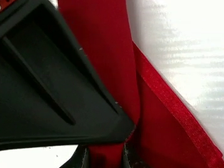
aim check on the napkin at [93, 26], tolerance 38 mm no
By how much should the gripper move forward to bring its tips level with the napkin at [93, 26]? around 41 mm
